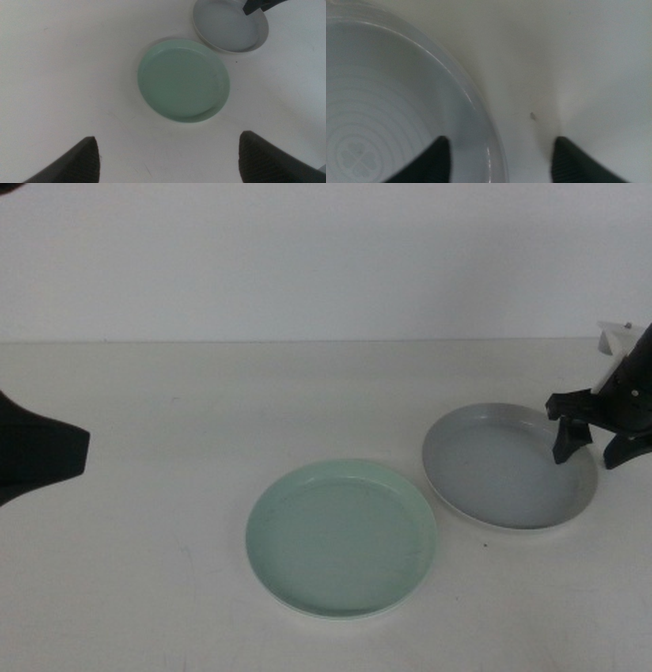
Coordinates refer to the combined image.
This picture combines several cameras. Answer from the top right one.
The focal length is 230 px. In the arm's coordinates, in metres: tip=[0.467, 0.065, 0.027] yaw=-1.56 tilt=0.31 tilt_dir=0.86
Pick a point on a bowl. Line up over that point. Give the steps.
Bowl: pixel (386, 101)
Where the gripper would land: (506, 141)
Gap right in the picture ≈ -0.073 m
Gap up in the picture ≈ 0.021 m
Picture right, in the arm's axes = (cos(yaw), sin(yaw)) = (cos(-1.56), sin(-1.56)) = (0.011, -1.000)
Picture up, in the arm's axes = (-sin(yaw), cos(yaw)) = (1.000, 0.011)
Move = gap right × picture right + gap up × picture up = -0.073 × (0.011, -1.000) + 0.021 × (1.000, 0.011) = (0.020, 0.073) m
New position = tip + move = (0.467, 0.065) + (0.020, 0.073) = (0.487, 0.138) m
Length of the move = √(0.020² + 0.073²) = 0.076 m
Lined up to begin with (within 0.02 m)? 0.076 ≥ 0.02, so no
